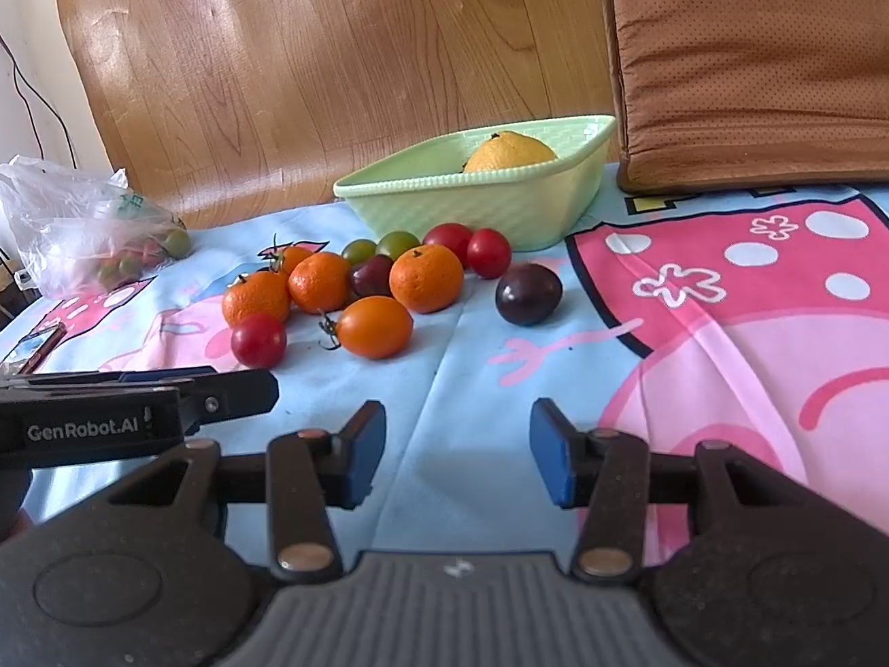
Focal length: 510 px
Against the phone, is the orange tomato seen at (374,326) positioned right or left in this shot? Right.
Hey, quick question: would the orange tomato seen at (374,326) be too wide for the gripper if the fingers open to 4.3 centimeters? No.
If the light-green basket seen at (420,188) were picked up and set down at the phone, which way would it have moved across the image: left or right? Left.
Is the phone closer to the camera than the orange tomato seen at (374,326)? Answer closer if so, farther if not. Farther.
